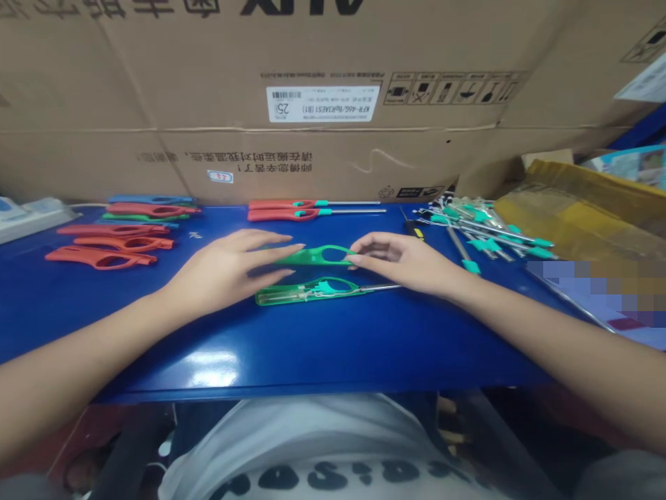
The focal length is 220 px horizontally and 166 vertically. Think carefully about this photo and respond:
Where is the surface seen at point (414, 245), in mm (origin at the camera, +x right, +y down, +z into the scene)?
(87, -7, 262)

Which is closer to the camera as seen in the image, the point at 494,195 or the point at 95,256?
the point at 95,256

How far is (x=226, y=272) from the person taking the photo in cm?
19.4

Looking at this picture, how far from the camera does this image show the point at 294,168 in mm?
381

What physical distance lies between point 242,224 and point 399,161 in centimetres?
30.9

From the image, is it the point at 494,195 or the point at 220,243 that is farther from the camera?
the point at 494,195

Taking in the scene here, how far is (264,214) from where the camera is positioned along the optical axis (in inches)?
15.39

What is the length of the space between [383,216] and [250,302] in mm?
328

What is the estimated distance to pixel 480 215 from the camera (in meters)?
0.447

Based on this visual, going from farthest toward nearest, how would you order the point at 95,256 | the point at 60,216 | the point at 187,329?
the point at 60,216, the point at 95,256, the point at 187,329

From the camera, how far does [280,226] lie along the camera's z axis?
1.306ft

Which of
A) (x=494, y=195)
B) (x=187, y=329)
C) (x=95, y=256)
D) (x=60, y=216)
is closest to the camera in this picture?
(x=187, y=329)

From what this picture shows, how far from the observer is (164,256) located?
30.9 centimetres

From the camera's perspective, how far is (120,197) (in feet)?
1.170

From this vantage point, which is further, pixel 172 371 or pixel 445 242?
pixel 445 242

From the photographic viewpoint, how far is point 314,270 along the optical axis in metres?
0.320

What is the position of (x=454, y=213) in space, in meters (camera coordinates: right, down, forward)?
(0.222, -0.090, 0.459)

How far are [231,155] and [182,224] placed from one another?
0.178 m

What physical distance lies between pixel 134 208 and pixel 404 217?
491 mm

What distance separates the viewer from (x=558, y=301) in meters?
0.352

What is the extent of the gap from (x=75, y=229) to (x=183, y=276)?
0.934ft

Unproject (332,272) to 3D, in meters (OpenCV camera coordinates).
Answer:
(-0.002, 0.042, 0.325)

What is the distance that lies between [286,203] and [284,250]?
22.2 cm
